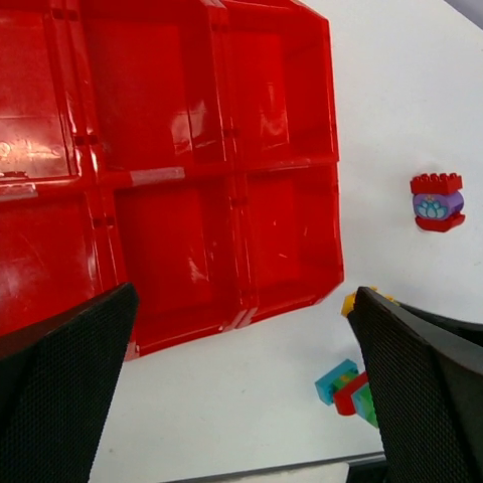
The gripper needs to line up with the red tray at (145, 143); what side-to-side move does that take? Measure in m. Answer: Left: 0.11 meters
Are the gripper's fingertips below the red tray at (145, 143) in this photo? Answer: Yes
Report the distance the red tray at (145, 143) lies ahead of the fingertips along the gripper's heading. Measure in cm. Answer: 24 centimeters
